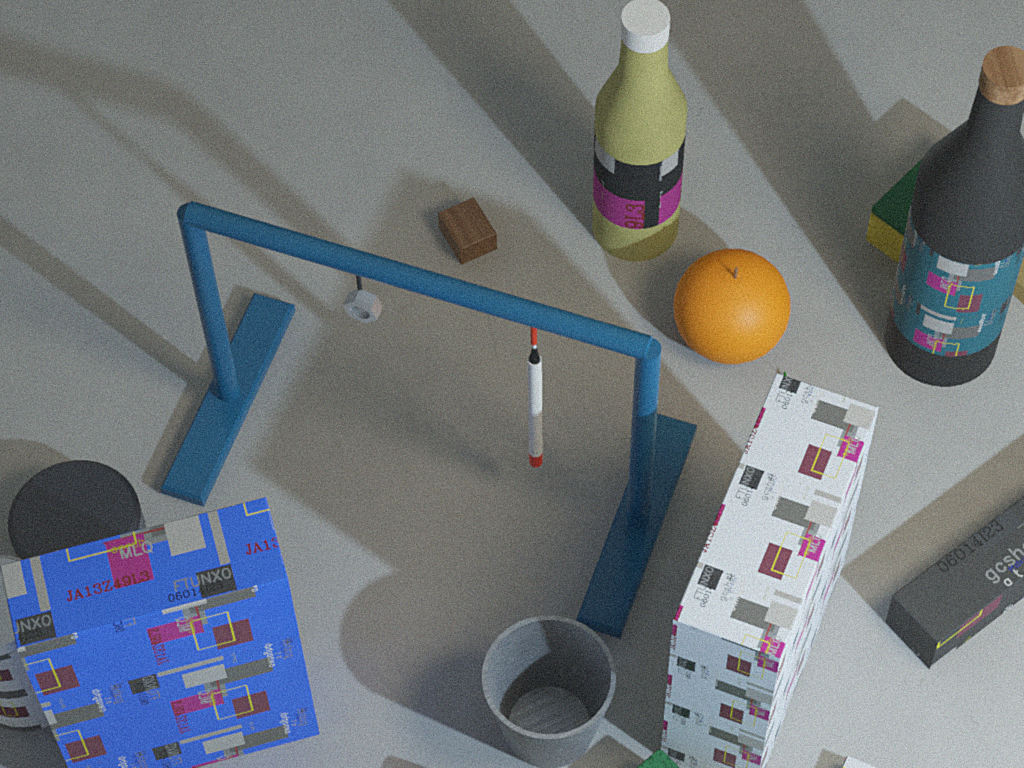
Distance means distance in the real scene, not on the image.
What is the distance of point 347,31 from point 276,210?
6.45 inches

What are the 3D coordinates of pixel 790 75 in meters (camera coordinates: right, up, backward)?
(0.201, 0.223, -1.845)

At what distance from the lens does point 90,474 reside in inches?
64.88

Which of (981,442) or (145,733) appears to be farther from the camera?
(981,442)

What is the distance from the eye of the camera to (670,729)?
5.045 feet

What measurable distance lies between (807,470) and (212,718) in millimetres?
385

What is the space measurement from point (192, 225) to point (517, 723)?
0.368 m

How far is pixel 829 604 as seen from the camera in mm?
1633

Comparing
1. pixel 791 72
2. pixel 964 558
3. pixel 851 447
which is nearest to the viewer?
pixel 851 447

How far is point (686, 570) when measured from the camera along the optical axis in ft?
5.401

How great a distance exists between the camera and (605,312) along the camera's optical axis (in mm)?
1746

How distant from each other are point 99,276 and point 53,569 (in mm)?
402

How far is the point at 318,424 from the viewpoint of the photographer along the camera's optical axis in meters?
1.705

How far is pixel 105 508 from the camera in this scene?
1.635m

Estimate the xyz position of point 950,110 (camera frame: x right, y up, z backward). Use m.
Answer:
(0.313, 0.195, -1.828)

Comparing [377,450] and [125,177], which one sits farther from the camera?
[125,177]

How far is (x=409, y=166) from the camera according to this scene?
181.0 cm
